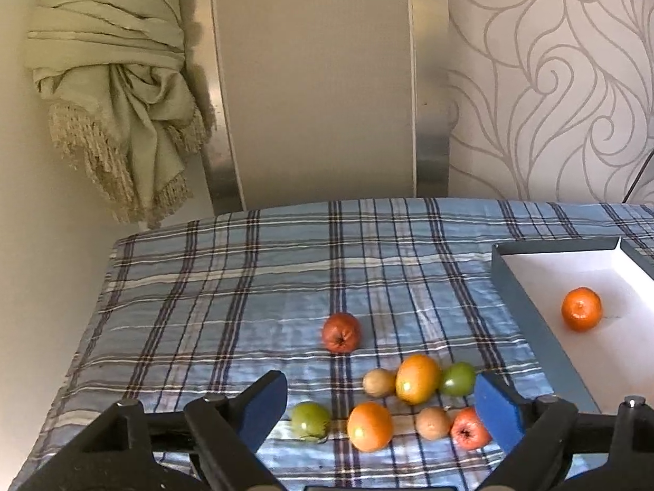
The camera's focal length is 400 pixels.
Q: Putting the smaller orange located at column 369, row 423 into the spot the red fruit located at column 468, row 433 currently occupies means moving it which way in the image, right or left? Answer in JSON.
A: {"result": "right"}
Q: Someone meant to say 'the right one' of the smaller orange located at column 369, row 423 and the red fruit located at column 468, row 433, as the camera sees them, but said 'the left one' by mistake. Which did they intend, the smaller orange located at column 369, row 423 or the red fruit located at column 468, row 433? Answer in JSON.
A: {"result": "the red fruit"}
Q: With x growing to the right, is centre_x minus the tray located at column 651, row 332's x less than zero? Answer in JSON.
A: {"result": "yes"}
